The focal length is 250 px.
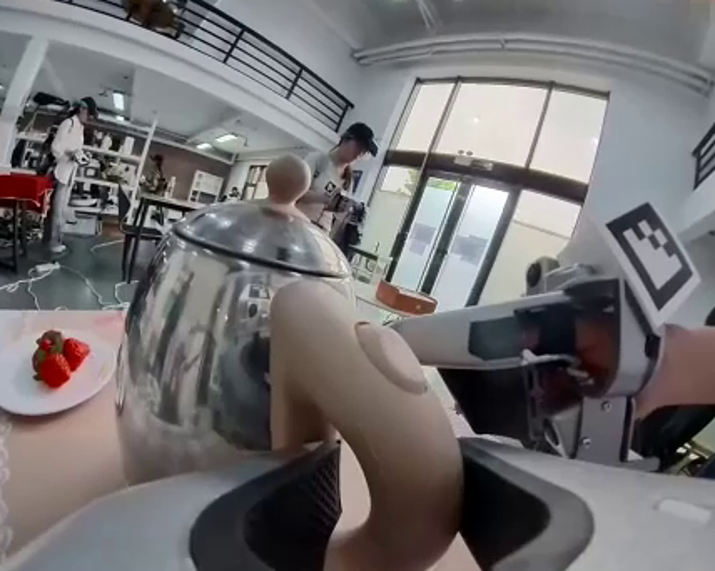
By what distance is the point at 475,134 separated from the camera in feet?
11.604

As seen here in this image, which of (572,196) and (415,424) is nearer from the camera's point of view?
(415,424)

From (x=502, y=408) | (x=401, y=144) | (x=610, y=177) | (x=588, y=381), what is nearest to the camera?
(x=588, y=381)

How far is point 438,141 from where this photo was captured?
3.939m

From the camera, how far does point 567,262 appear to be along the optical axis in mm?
137

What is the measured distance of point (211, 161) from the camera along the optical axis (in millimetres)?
5297

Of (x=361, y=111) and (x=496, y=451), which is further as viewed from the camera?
(x=361, y=111)

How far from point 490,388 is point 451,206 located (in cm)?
412.7

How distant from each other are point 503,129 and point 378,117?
225.1cm

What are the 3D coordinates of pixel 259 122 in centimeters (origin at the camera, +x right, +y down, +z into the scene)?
(-172.7, -281.5, 401.0)

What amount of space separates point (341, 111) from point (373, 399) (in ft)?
19.358

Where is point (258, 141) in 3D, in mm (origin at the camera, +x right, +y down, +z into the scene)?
(-2118, -3034, 4967)

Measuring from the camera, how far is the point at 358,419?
6.8 centimetres

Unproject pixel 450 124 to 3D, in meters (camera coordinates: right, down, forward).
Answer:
(1.476, -2.801, 3.816)

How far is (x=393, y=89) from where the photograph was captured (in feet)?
13.837

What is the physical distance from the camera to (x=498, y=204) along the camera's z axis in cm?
332.6

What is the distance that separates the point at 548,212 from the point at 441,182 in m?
1.740

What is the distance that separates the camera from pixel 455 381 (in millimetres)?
150

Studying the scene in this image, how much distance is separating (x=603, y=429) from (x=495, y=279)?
3.701 metres

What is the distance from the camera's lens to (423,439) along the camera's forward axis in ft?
0.207

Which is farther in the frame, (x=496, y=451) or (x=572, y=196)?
(x=572, y=196)

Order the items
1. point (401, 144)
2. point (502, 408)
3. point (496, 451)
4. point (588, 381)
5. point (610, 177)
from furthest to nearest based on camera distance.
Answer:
1. point (401, 144)
2. point (610, 177)
3. point (502, 408)
4. point (588, 381)
5. point (496, 451)
